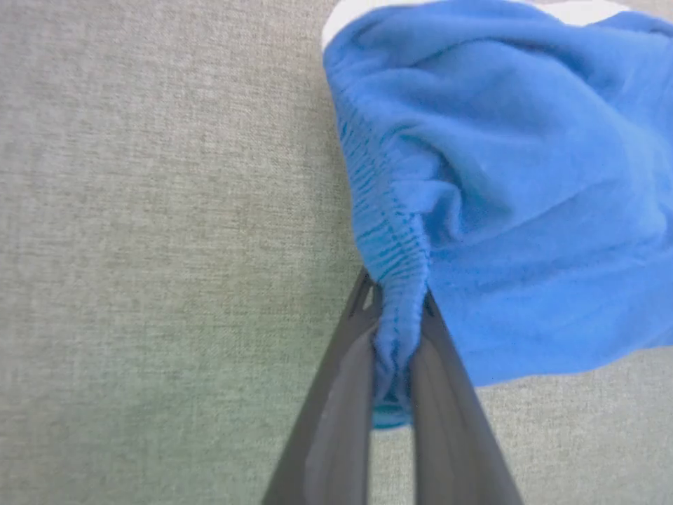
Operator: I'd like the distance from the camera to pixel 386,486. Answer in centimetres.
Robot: around 13 cm
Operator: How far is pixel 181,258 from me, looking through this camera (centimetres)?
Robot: around 12 cm
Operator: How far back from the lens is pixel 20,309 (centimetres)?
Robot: around 11 cm
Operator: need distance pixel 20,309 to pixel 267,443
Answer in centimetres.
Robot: around 9 cm
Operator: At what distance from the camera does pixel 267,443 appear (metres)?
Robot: around 0.12 m
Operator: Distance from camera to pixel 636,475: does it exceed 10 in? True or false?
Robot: false
